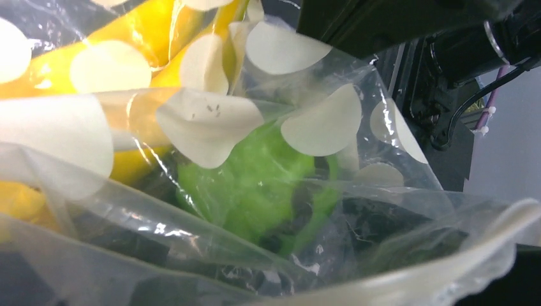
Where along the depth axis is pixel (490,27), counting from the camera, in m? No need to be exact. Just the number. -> 0.25
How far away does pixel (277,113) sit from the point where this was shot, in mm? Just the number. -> 97
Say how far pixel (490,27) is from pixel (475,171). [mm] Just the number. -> 157
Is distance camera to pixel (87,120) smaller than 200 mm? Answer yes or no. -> Yes
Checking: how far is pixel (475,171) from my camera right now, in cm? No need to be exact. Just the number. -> 32
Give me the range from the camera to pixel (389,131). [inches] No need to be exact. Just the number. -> 4
